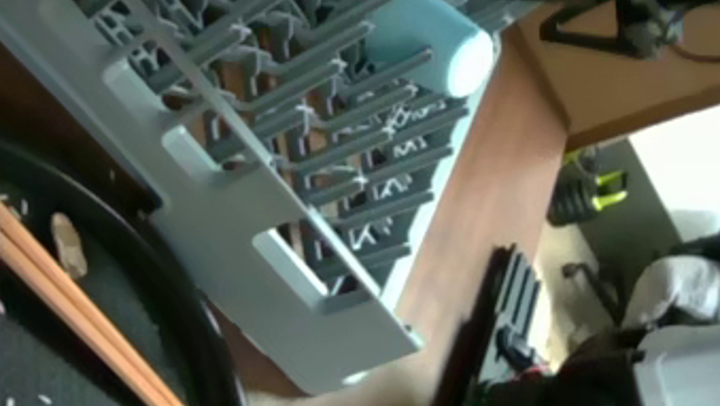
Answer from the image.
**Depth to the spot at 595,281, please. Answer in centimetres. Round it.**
Maybe 310 cm.

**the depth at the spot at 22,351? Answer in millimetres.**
The camera is 330 mm from the spot at 22,351.

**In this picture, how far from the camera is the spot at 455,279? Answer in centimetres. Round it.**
That's 61 cm.

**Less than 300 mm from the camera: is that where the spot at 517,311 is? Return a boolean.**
False

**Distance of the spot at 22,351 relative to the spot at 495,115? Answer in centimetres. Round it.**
Looks like 56 cm.

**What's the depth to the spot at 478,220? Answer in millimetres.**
Around 676 mm.

